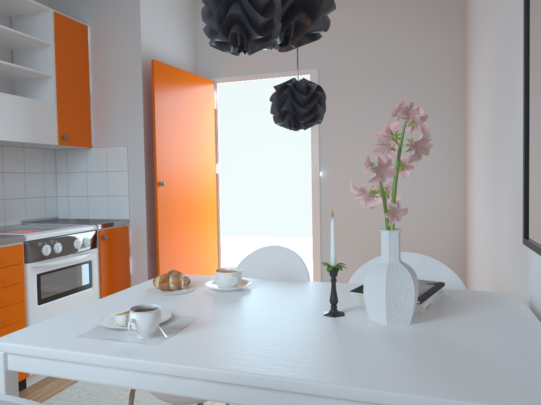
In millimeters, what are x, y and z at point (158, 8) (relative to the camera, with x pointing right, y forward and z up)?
(-764, 3639, 1469)

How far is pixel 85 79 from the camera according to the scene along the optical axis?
11.6 feet

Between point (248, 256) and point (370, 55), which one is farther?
point (370, 55)

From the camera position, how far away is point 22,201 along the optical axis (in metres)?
3.41

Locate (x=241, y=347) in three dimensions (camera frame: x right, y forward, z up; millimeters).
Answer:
(-34, 1051, -339)

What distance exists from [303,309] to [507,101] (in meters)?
1.16

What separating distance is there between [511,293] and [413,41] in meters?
2.69

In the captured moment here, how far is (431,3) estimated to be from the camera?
11.8 ft

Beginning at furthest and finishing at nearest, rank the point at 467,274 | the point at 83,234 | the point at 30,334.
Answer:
the point at 467,274
the point at 83,234
the point at 30,334

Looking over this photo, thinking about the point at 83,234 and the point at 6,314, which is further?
the point at 83,234

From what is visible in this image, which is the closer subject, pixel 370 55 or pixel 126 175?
pixel 126 175

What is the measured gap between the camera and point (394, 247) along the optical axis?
3.97 ft

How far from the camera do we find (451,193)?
3.61 m

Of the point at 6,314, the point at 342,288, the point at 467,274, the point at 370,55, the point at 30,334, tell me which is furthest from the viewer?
the point at 370,55

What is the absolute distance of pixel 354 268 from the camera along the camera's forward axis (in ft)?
12.7

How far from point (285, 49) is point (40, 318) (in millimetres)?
2209

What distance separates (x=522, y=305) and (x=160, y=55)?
3119 mm

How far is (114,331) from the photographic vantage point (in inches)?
46.6

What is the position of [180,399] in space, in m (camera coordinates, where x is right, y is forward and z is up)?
(-0.24, 1.48, -0.64)

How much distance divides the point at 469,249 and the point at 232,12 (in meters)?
2.85

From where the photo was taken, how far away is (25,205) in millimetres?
3433

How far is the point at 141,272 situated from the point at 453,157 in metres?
2.53

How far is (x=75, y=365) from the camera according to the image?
106 centimetres
